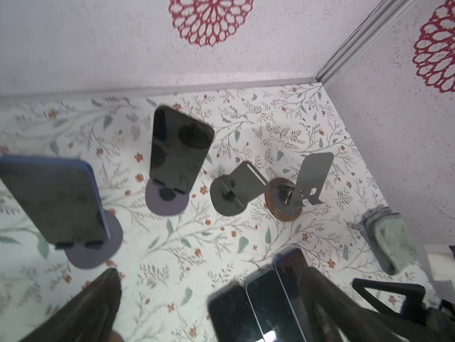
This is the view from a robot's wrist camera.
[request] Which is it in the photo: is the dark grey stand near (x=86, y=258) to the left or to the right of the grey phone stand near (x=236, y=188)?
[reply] left
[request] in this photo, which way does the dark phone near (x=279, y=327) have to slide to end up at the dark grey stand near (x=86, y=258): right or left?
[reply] left
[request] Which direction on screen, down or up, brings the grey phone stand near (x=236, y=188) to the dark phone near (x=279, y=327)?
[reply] down
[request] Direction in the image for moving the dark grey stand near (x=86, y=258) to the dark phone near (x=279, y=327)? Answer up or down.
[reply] down
